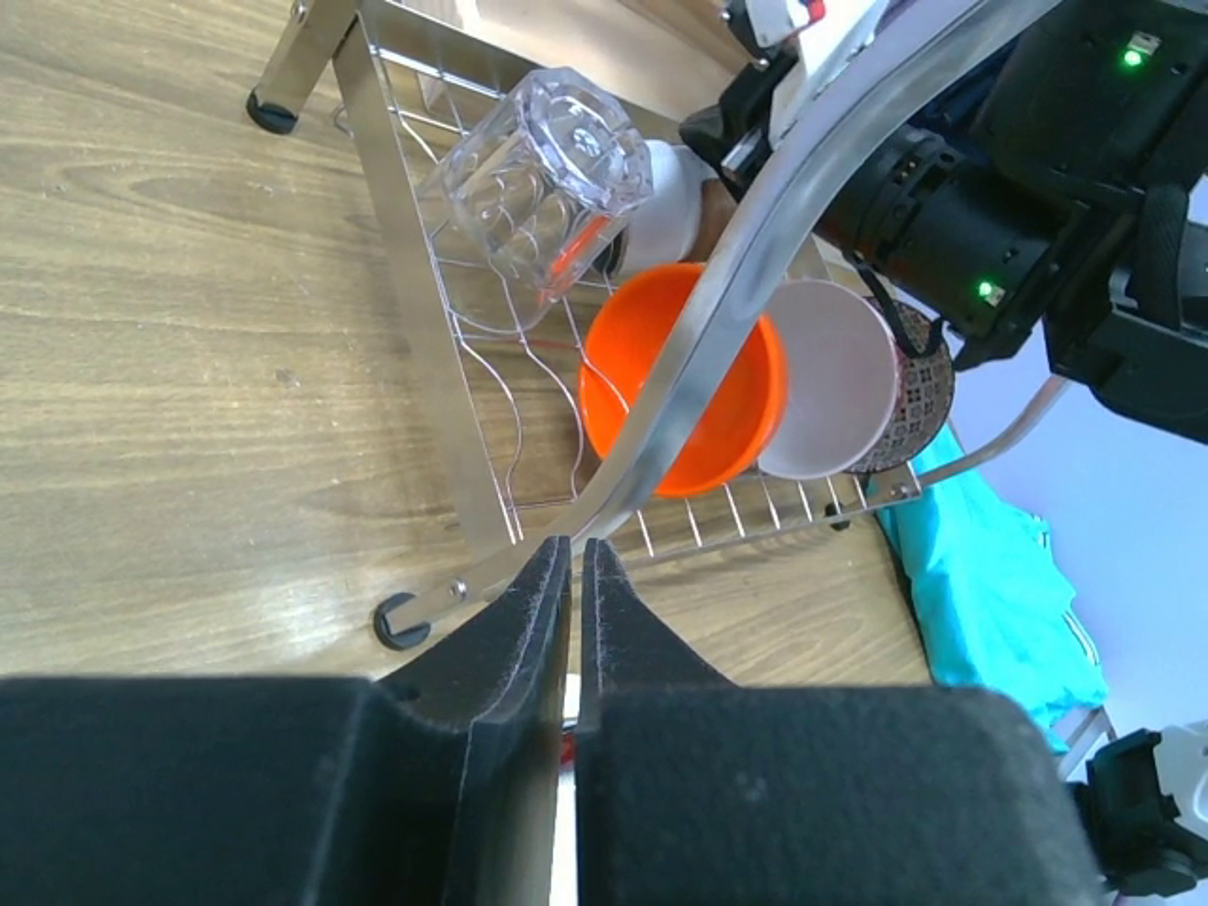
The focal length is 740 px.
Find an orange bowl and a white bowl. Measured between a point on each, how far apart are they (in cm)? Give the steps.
Orange bowl: at (631, 329), depth ≈ 38.8 cm
White bowl: at (840, 350), depth ≈ 39.3 cm
Offset in the image plane ≈ 11.2 cm
Depth offset = 39.3 − 38.8 = 0.5 cm
Straight-line distance = √(offset in the image plane² + depth offset²) = √(11.2² + 0.5²) = 11.2 cm
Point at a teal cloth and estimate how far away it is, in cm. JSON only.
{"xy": [991, 595], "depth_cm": 65.3}
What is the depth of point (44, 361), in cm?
26.2
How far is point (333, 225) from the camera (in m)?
0.368
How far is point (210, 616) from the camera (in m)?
0.268
